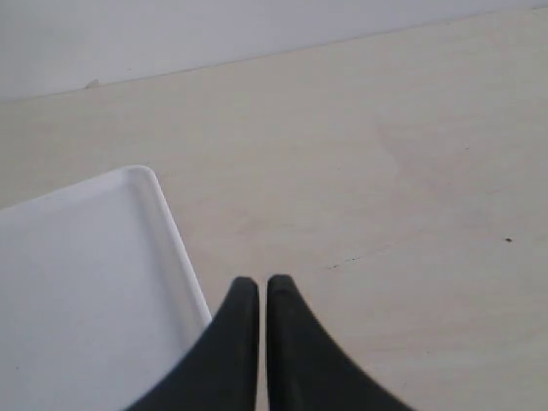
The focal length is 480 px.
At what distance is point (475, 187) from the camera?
15.47 inches

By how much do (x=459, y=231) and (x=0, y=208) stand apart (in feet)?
1.348

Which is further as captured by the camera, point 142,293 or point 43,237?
point 43,237

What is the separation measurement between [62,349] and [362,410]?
0.313 m

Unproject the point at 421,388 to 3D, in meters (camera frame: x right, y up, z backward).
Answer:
(0.080, -0.099, -0.272)

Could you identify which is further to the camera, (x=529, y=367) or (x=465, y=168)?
(x=465, y=168)

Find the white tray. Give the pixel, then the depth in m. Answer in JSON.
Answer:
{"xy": [50, 290], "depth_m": 0.374}

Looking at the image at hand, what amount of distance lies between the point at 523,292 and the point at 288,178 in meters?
0.208

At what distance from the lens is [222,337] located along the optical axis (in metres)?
0.087

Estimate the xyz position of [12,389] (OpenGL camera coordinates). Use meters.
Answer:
(-0.165, -0.116, -0.312)

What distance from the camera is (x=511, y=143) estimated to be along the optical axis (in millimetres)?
432

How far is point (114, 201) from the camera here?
0.454m

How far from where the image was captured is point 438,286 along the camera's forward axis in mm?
322

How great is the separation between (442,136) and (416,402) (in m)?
0.265

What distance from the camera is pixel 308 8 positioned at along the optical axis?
0.615 meters

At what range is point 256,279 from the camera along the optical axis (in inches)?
13.73

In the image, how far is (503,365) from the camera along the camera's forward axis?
27.6 cm
